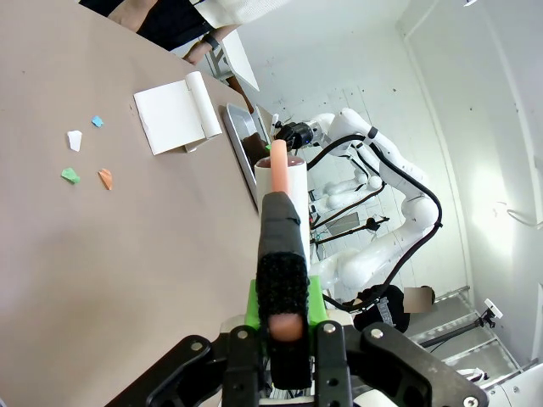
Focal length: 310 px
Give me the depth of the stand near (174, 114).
approximately 43.5 cm
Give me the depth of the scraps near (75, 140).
approximately 26.9 cm
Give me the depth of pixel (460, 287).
approximately 384.0 cm
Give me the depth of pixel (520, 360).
approximately 245.0 cm
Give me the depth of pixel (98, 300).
approximately 25.1 cm
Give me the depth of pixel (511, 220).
approximately 236.0 cm
